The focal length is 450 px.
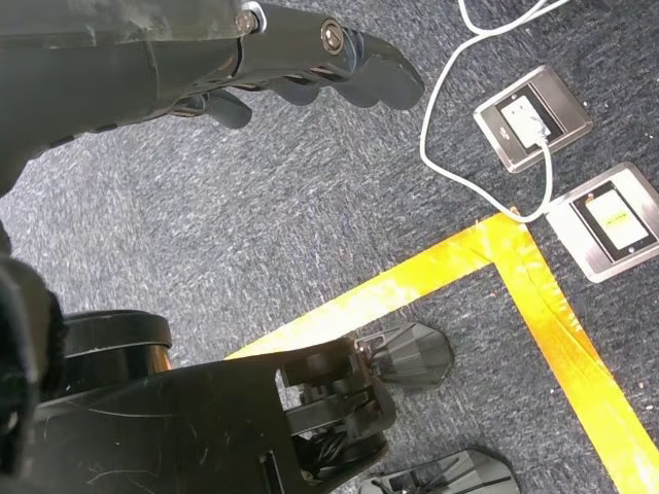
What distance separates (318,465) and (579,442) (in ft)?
1.748

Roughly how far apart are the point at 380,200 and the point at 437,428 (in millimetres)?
420

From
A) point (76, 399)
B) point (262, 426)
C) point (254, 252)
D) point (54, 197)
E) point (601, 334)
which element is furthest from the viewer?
point (54, 197)

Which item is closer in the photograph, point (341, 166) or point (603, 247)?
point (603, 247)

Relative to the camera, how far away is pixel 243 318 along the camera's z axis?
1.007 m

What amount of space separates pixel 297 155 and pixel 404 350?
1.543 feet

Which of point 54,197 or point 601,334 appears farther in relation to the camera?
point 54,197

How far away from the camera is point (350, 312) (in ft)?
2.853

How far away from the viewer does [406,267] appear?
0.819 metres

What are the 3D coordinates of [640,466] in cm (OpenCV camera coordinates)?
(42.5, 30.1, 62.1)

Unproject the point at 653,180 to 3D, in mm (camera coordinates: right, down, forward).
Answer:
(457, -94, 645)

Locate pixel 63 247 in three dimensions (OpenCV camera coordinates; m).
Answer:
(-0.877, 0.002, 1.423)

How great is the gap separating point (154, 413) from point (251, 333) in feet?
2.493

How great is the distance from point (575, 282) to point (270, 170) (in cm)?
64.1

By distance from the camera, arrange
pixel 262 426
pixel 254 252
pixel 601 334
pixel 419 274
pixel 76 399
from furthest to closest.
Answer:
pixel 254 252 → pixel 419 274 → pixel 601 334 → pixel 262 426 → pixel 76 399

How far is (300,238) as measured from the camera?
0.949 m

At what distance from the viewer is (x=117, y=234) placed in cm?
127.4

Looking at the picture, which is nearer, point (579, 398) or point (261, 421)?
point (261, 421)

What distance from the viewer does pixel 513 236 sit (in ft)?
2.394

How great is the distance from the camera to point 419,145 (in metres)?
0.827

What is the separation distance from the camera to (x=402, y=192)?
83.9 cm

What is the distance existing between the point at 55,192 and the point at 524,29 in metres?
1.462

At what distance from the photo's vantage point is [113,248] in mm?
1279
